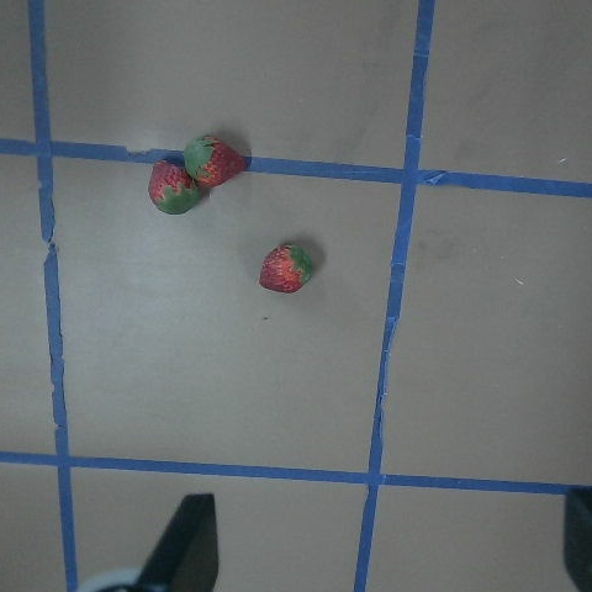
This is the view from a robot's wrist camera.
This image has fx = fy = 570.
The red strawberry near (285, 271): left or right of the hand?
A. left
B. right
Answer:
A
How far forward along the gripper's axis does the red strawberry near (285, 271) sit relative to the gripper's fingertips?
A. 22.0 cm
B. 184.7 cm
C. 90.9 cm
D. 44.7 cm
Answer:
A
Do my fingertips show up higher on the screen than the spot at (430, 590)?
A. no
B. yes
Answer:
B
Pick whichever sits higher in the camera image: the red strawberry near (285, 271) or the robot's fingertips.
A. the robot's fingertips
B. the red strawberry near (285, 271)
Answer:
B
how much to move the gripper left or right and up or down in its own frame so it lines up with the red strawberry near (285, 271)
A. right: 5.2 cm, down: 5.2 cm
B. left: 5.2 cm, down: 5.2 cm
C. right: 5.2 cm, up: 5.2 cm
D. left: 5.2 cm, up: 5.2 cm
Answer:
D
